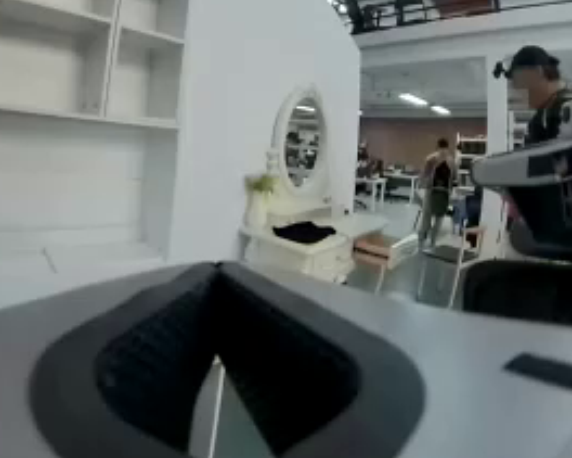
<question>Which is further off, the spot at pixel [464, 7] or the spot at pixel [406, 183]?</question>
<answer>The spot at pixel [406, 183].</answer>
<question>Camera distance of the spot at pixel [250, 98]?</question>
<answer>The spot at pixel [250, 98] sits about 1.61 metres away.</answer>
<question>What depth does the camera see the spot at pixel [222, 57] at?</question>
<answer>Its depth is about 1.39 metres.</answer>
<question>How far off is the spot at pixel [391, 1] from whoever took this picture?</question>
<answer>Depth: 3.99 metres.</answer>
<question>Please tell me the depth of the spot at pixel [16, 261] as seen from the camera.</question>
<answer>0.89 metres from the camera.</answer>
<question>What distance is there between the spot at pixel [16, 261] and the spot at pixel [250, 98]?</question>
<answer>roughly 1.30 metres</answer>
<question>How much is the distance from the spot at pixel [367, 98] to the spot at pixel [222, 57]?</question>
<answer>Just about 5.49 metres.</answer>
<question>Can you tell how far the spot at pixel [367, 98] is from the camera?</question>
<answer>It's 6.23 metres away.</answer>
